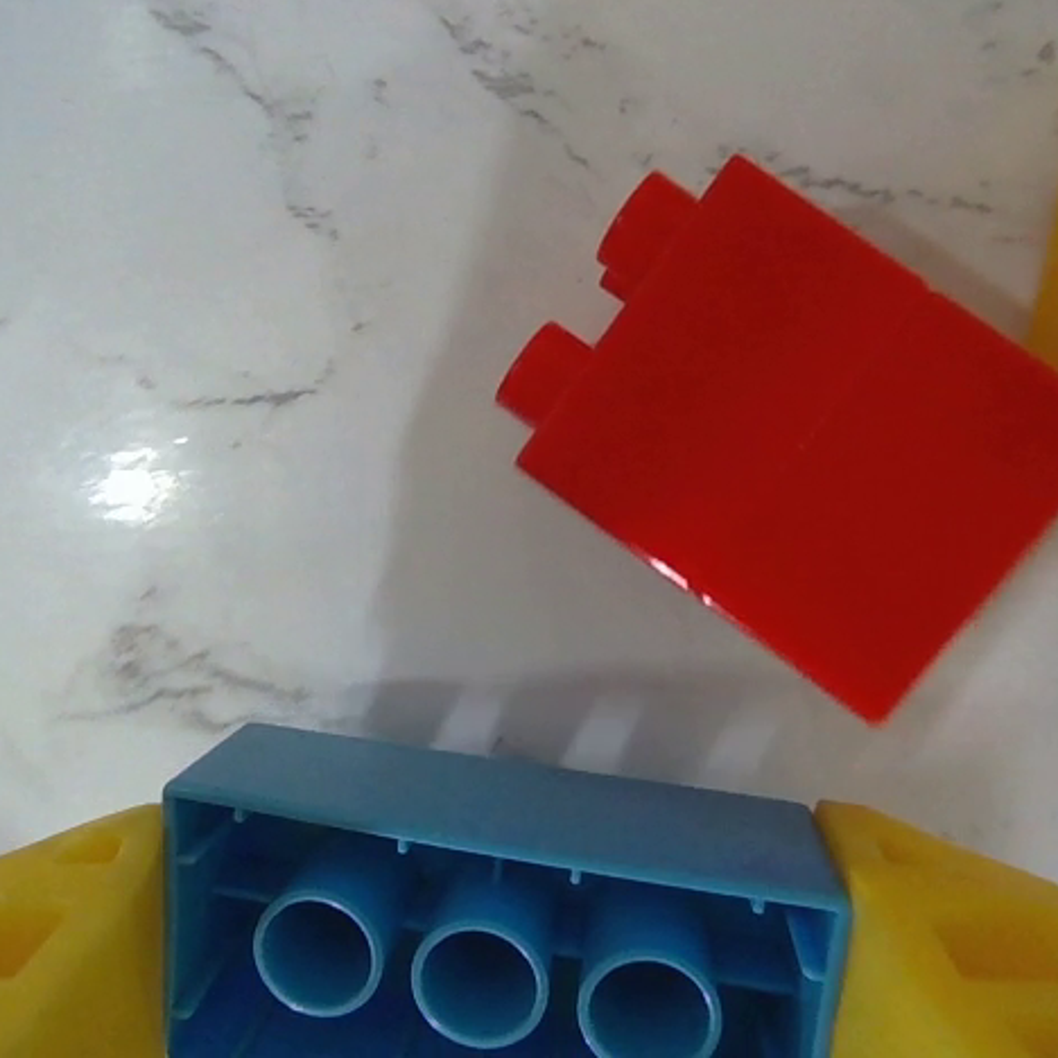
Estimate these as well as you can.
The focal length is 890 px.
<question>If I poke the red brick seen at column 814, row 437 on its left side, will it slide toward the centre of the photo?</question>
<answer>No.</answer>
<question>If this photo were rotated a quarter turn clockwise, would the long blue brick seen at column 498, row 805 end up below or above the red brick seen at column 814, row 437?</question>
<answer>Above.</answer>
